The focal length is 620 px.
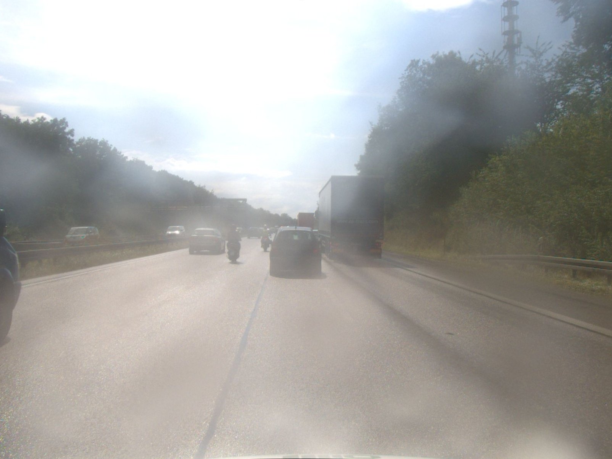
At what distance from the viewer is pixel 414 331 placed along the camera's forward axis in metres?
9.44

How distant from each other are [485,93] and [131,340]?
4583 cm

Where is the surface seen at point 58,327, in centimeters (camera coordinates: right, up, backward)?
(-383, -145, -953)

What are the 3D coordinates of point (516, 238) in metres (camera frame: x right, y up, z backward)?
(9.99, -0.39, -29.36)

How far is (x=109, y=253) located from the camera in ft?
88.6

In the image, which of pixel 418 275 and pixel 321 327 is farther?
pixel 418 275

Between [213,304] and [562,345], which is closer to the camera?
[562,345]

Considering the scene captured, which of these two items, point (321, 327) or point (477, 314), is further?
point (477, 314)

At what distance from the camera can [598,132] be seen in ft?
80.9

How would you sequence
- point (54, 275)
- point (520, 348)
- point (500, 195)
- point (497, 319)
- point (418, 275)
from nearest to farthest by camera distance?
point (520, 348), point (497, 319), point (54, 275), point (418, 275), point (500, 195)

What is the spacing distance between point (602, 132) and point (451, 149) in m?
27.7

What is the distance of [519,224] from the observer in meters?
30.6

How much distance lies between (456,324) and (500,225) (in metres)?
23.8

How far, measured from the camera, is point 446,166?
51.8 metres

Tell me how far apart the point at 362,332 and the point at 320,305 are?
309 centimetres

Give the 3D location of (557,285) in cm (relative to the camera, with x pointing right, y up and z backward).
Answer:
(739, -156, -1824)

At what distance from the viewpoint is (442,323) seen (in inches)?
399

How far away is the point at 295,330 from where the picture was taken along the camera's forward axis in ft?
30.7

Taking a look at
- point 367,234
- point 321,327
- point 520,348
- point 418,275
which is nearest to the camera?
point 520,348

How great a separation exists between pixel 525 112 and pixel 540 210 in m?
21.8

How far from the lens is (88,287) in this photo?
1547 centimetres

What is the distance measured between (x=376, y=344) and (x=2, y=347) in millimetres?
4866

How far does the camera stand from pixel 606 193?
2261 cm
